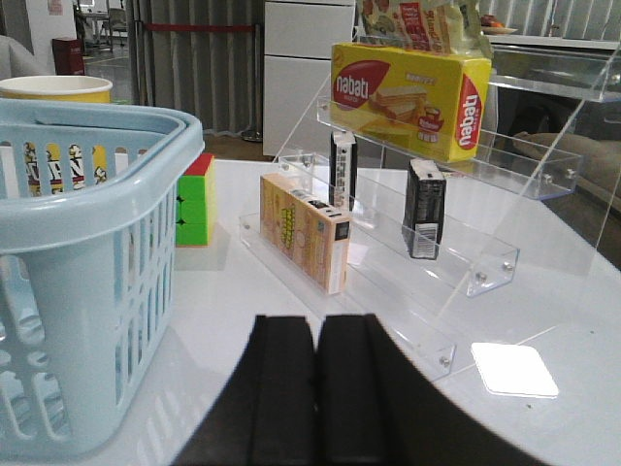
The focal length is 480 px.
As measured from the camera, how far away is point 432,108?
43.8 centimetres

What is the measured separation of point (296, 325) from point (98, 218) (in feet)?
0.473

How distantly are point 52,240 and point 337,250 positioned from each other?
294mm

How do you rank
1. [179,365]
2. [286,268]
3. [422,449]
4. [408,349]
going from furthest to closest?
1. [286,268]
2. [408,349]
3. [179,365]
4. [422,449]

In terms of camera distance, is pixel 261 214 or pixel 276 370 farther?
pixel 261 214

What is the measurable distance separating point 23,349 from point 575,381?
15.67 inches

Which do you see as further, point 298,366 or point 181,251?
point 181,251

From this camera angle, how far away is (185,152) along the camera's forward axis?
1.042 ft

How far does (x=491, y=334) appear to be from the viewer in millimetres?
446

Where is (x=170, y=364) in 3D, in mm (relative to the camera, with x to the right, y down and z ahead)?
(-110, 115, 386)

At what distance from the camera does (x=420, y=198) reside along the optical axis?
1.269 ft

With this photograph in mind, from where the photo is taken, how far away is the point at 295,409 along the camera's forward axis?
3.22 inches

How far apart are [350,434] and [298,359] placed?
2.0 centimetres

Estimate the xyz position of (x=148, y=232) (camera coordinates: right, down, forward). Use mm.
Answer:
(-104, 7, 314)

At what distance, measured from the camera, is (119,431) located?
325 millimetres

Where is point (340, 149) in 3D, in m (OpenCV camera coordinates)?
(0.033, -0.072, 0.479)

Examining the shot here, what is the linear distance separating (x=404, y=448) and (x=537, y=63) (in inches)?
16.75

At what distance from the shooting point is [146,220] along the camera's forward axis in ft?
0.987

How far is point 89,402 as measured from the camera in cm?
28.1

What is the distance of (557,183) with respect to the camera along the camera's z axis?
0.371 meters

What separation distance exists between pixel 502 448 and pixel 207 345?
1.207 feet

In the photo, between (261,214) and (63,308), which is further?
(261,214)

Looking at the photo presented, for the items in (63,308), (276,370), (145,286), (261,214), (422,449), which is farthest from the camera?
(261,214)
